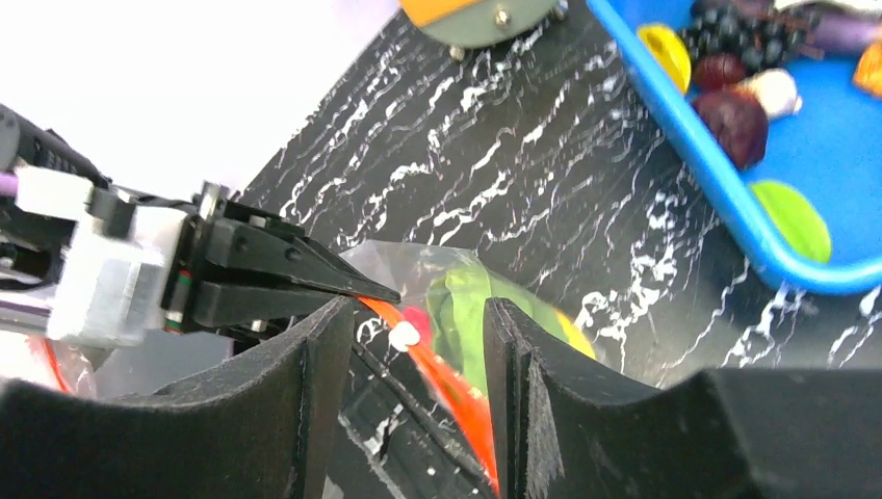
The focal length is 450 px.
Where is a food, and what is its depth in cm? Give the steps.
Pixel: (730, 109)
Edges: (716, 91), (762, 157)
Apparent size = sqrt((762 - 716)^2 + (157 - 91)^2) = 80 px
Actual size: about 7.6 cm
Distance = focal length * actual size / apparent size = 450 * 7.6 / 80 = 42.8 cm
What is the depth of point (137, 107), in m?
0.631
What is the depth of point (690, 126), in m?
0.367
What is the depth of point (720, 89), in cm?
47.0
